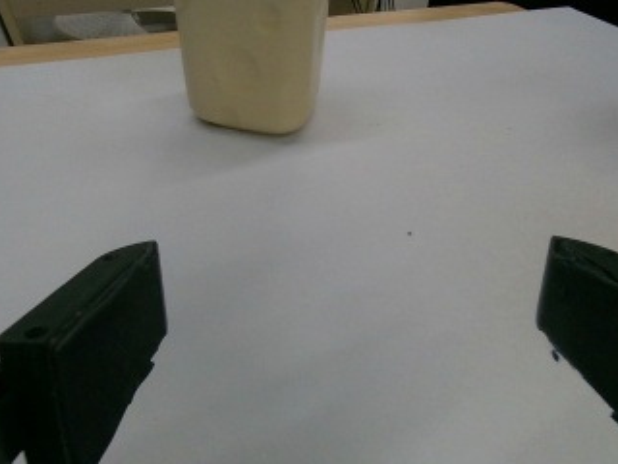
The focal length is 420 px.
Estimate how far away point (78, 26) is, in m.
1.587
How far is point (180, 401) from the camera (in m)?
0.158
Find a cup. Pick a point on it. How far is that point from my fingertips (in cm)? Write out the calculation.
Where the fingertips would meet: pixel (343, 259), depth ≈ 11.4 cm
Cup: pixel (252, 62), depth ≈ 24.3 cm
Ahead = object depth − fingertip depth = 24.3 − 11.4 = 12.9 cm
Right of the fingertips ≈ -4.2 cm
Down from the fingertips ≈ -10.6 cm
Total distance = √(ahead² + right² + down²) = √(12.9² + (-4.2)² + (-10.6)²) = 17.2 cm
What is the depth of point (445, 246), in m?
0.226
